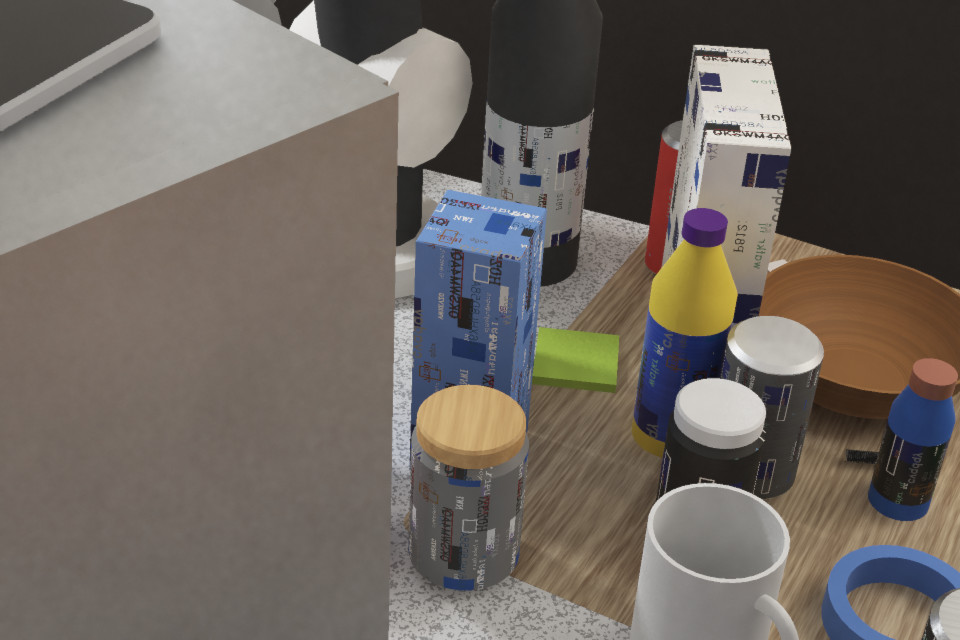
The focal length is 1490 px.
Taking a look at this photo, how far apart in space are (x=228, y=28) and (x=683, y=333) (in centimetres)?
57.3

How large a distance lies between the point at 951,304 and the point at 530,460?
374 mm

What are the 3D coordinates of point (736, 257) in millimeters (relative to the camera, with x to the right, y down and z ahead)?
(186, -45, 1082)

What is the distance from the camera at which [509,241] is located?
0.971 meters

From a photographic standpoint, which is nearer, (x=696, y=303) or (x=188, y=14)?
(x=188, y=14)

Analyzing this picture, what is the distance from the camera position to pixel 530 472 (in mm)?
1087

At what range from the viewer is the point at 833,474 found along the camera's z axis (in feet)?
3.613

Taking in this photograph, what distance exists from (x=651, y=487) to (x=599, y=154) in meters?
0.705

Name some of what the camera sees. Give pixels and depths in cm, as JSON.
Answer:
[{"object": "box", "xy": [477, 298], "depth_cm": 97.8}]

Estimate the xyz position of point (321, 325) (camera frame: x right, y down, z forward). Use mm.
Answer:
(-55, 2, 519)

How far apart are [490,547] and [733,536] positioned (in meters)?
0.155

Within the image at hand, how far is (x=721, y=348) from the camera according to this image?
1057 mm

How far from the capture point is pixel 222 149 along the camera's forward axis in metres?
0.458

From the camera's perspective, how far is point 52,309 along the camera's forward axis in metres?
0.427

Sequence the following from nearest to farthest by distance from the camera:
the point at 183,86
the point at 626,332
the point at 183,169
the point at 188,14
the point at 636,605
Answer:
the point at 183,169, the point at 183,86, the point at 188,14, the point at 636,605, the point at 626,332

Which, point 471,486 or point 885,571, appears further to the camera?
point 885,571

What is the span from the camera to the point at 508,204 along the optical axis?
1008mm

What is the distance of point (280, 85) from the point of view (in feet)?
1.623
